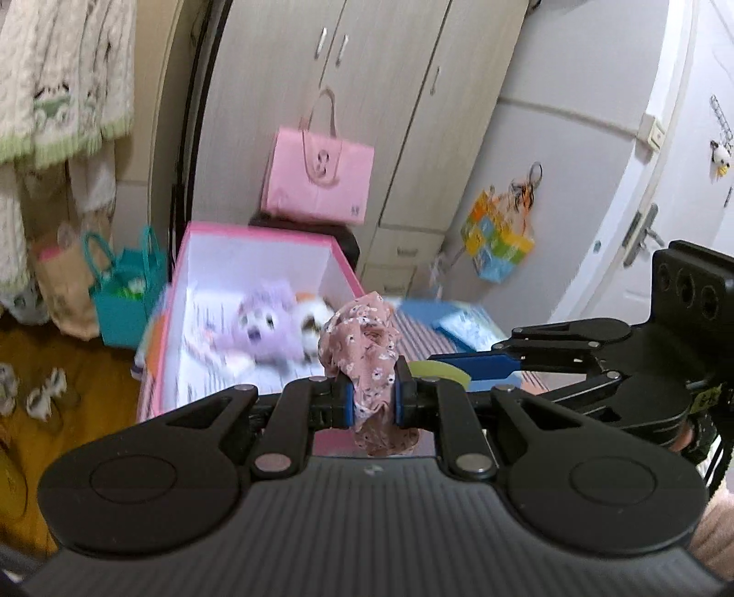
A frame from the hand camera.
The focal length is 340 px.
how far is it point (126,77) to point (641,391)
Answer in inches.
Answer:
47.2 inches or so.
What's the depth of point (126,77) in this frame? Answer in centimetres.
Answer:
That's 66.7 centimetres.
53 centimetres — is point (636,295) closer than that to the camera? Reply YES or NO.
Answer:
NO
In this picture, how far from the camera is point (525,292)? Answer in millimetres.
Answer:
Approximately 1060 millimetres.
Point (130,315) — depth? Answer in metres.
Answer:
Point (130,315) sits about 0.784 metres away.
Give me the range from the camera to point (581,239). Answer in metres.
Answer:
Its depth is about 0.869 metres.
